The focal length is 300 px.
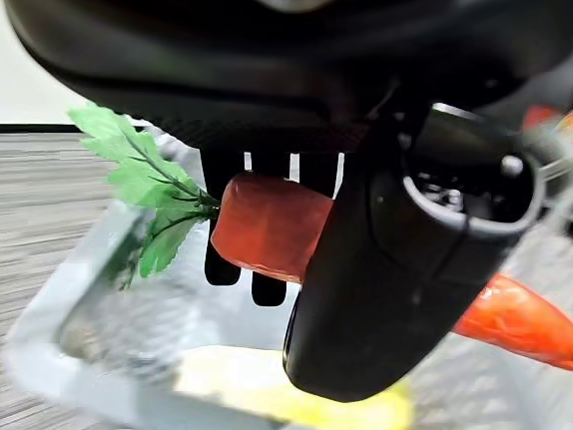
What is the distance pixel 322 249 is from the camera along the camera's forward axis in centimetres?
7.1

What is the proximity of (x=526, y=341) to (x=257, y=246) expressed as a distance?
100mm

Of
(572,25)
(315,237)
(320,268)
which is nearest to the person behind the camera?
(572,25)

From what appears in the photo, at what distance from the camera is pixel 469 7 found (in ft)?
0.134

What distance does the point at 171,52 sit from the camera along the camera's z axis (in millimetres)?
48

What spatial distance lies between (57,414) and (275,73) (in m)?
0.814

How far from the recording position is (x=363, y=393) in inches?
3.21

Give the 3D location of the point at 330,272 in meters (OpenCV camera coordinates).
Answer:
(0.010, 0.013, 0.066)

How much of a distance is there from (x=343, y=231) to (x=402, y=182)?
1.6 centimetres

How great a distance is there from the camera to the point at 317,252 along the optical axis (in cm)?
7.3

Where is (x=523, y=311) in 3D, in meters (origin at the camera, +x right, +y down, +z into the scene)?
(0.083, 0.034, 0.102)

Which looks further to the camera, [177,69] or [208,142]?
[208,142]

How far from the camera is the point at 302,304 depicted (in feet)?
0.254

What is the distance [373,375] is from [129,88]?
0.082 m

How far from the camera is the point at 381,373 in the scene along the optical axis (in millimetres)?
73

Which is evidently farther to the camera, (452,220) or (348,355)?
(348,355)

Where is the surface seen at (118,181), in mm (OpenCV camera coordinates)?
(-76, -15, 142)

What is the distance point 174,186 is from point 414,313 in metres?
0.117

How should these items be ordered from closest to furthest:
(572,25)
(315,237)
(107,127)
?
(572,25) → (315,237) → (107,127)

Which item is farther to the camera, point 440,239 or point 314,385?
point 314,385

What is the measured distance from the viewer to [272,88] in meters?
0.053

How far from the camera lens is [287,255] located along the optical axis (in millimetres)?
103
